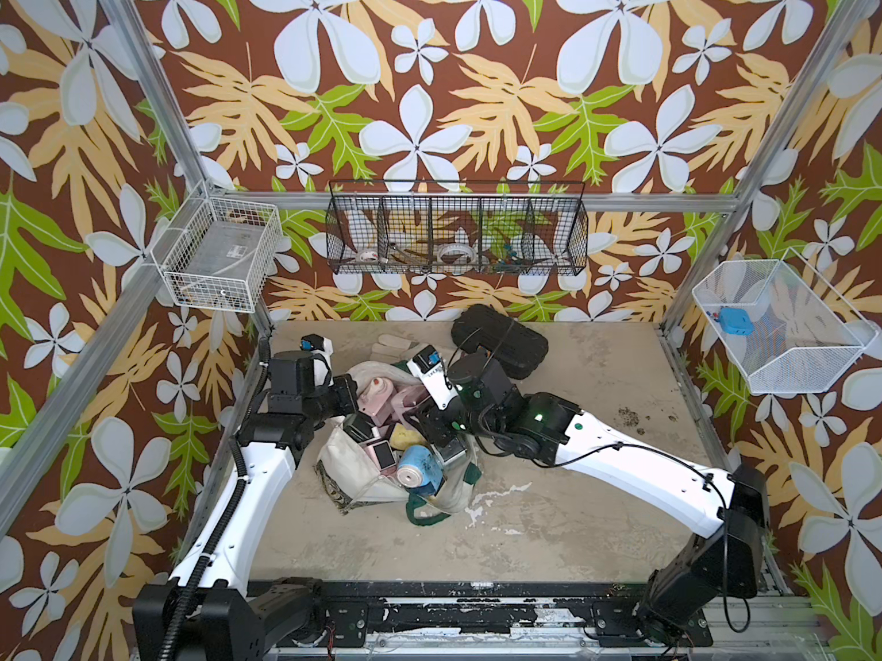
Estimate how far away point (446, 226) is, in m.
0.989
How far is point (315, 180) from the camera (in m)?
0.928
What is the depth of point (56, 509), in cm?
58.9
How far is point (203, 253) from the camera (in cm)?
87.5
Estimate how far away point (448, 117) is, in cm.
82.9
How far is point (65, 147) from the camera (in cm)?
60.5
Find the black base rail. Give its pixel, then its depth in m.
(345, 615), 0.763 m
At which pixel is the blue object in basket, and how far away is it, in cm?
(735, 321), 87.6 cm
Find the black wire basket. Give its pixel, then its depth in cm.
(382, 226), 98.5 cm
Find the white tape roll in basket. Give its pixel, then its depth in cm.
(466, 252), 99.6 cm
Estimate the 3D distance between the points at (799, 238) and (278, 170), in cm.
106.3
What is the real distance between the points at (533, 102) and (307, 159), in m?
0.473
